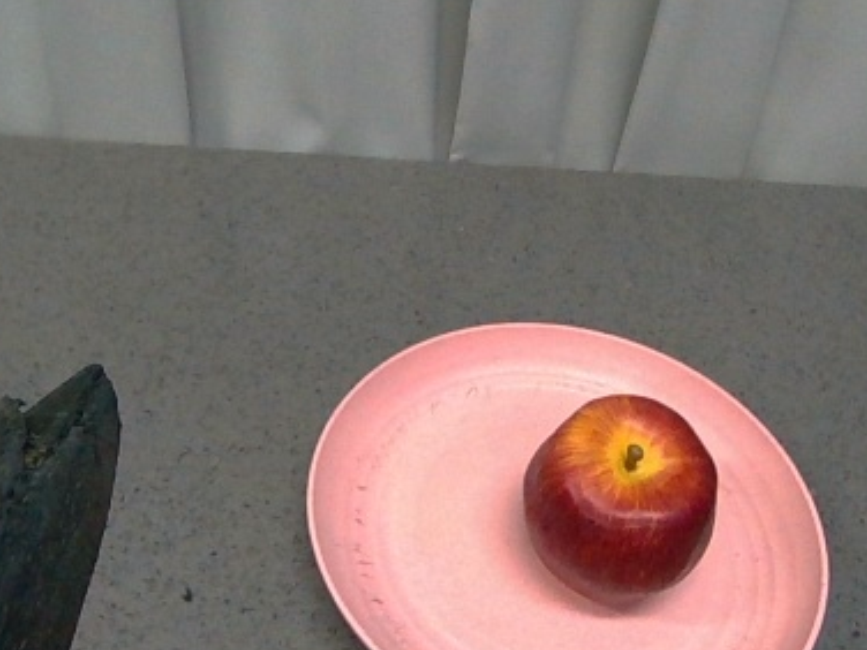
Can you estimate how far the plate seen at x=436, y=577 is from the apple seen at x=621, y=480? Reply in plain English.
The apple seen at x=621, y=480 and the plate seen at x=436, y=577 are 4 inches apart.
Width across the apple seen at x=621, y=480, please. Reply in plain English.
To grasp the apple seen at x=621, y=480, the gripper must open about 3 inches.
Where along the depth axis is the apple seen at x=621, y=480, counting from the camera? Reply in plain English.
The camera sees the apple seen at x=621, y=480 at a depth of 14 inches.
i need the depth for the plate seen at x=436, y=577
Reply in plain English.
The plate seen at x=436, y=577 lies at roughly 16 inches from the camera.
